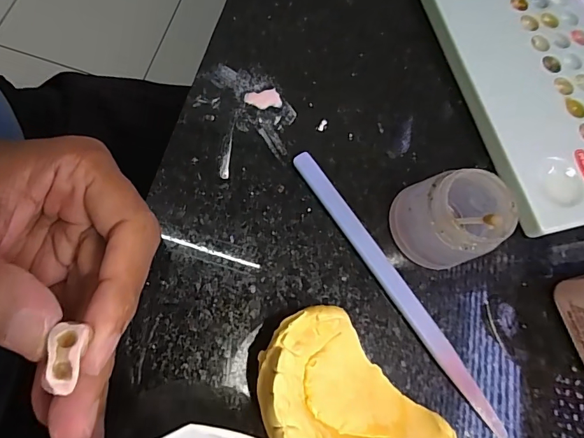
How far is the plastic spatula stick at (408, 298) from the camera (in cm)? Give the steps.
Opposite edges: (298, 155), (507, 437)
Real size: about 15.4 cm
Size in the image = sqrt((507 - 298)^2 + (437 - 155)^2) = 351 px
Focal length: about 420 px
Distance from the camera = focal length * real size / size in the image = 420 * 15.4 / 351 = 18.4 cm
